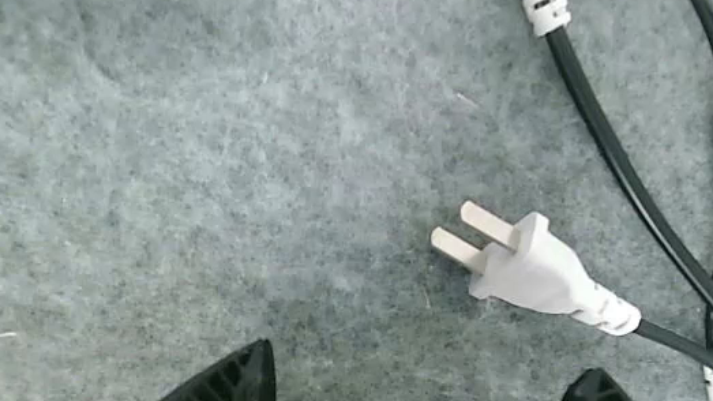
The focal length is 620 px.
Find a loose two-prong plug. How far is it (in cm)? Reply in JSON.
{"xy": [529, 265], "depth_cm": 14.1}
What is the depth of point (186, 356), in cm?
14.8
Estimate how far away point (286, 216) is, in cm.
15.2
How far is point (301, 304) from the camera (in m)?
0.153
